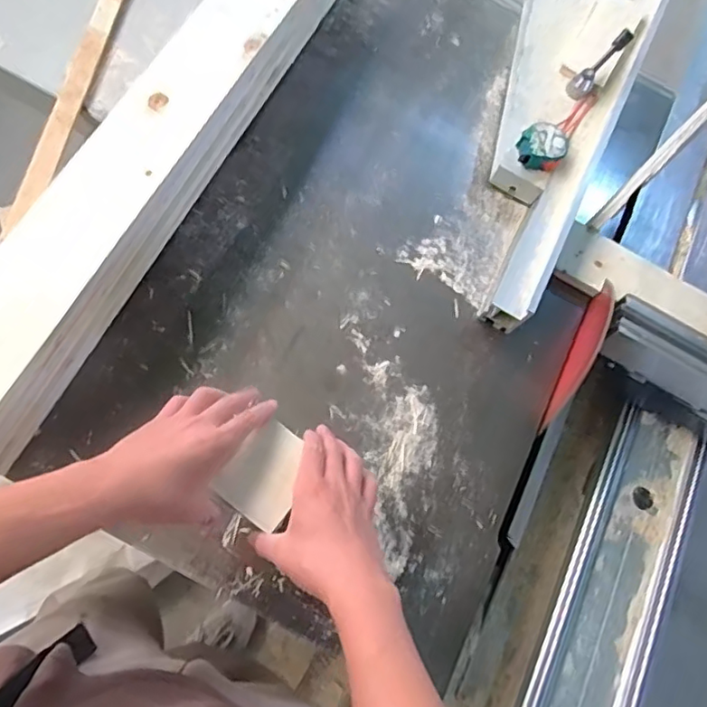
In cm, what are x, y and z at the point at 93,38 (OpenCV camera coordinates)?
(-32.8, -39.7, 73.4)

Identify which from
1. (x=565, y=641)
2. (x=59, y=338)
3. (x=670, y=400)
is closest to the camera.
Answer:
(x=59, y=338)

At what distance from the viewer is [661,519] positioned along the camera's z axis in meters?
0.828

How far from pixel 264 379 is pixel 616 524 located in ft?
1.727

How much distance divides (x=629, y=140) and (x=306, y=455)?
735 millimetres

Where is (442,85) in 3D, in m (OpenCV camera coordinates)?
(0.131, -0.395, 0.857)

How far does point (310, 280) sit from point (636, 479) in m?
0.547

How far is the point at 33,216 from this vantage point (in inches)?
21.25

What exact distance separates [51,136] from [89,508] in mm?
491

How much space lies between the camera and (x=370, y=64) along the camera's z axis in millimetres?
834

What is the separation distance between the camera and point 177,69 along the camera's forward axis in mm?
631

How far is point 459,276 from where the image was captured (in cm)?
78.0

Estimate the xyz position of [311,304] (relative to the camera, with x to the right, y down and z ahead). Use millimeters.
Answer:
(-53, -62, 729)

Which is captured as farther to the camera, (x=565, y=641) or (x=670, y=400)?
(x=670, y=400)

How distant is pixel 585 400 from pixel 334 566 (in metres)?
0.594

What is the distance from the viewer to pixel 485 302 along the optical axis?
0.776 meters

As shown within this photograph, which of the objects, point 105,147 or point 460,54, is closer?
point 105,147

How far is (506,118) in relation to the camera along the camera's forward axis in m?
0.835

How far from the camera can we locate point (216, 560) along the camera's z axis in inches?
24.41

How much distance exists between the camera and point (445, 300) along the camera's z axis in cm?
76.5

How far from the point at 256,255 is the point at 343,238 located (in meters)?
0.115

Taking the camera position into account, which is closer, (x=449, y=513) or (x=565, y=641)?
(x=449, y=513)

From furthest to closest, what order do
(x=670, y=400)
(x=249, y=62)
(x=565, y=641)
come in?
(x=670, y=400) → (x=565, y=641) → (x=249, y=62)
